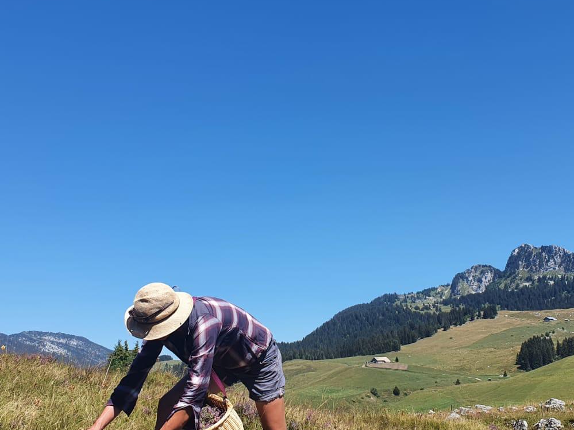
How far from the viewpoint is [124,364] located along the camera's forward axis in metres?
11.3

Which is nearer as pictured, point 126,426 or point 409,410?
point 126,426

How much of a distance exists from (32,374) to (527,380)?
45.1 metres

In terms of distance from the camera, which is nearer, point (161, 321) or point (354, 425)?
point (161, 321)

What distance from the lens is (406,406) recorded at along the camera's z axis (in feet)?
146

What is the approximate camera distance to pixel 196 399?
333cm

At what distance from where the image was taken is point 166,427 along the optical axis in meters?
3.23

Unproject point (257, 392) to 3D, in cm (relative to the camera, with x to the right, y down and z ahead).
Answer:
(-23, 147, 395)

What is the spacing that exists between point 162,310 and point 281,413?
1.31m

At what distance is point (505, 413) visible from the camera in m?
21.9

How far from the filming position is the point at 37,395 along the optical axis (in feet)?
21.3

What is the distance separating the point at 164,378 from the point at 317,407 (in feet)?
11.6

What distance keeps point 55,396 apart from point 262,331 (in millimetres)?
3944

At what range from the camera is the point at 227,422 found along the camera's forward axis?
382cm

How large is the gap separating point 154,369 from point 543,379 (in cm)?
3972

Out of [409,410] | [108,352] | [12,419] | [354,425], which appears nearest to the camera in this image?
[12,419]

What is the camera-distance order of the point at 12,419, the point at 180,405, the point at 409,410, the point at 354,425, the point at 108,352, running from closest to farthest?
the point at 180,405
the point at 12,419
the point at 354,425
the point at 409,410
the point at 108,352

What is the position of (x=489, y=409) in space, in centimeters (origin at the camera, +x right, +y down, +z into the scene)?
(1027, 997, 2317)

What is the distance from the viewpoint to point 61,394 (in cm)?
686

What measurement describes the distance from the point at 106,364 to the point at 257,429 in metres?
5.39

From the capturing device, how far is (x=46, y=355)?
10.7m

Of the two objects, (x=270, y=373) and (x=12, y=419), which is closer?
(x=270, y=373)

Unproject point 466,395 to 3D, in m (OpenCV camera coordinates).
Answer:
(18.25, 18.58, 46.83)
